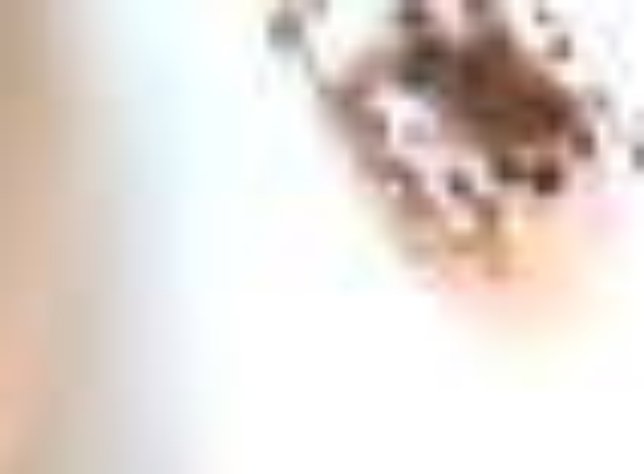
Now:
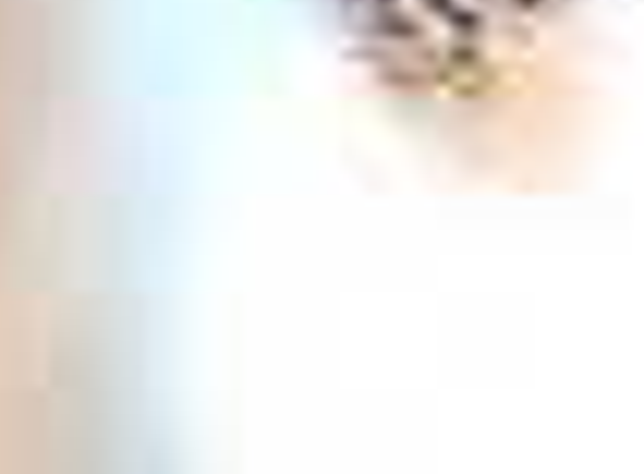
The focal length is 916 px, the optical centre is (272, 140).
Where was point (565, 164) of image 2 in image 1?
[580, 333]
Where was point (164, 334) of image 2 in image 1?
out of view
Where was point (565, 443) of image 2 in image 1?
out of view
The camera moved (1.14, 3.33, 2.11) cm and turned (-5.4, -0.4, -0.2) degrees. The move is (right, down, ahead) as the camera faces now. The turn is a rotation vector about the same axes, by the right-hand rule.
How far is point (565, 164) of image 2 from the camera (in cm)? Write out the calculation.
In image 1: (580, 333)
Lens distortion: too large to triangulate
Estimated depth ≈ 37.9 cm
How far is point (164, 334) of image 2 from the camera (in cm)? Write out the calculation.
In image 1: out of view, so can't triangulate
Estimated depth ≈ 29.6 cm
